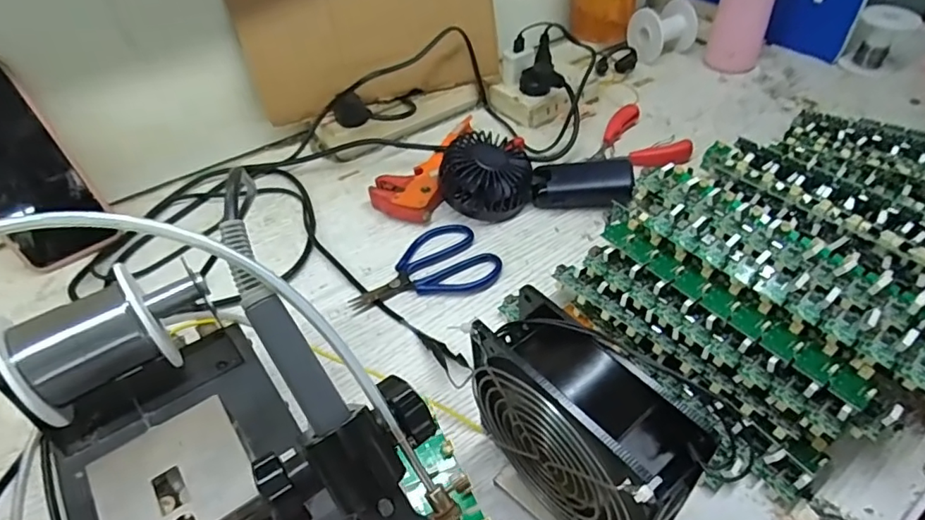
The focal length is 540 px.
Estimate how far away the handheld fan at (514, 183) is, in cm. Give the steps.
Endpoints: (440, 165), (628, 200)
Actual size ≈ 18.4 cm
Size in the image = √((628 − 440)² + (200 − 165)²) = 191 px
Distance = focal length × actual size / size in the image = 540 × 18.4 / 191 = 52.0 cm
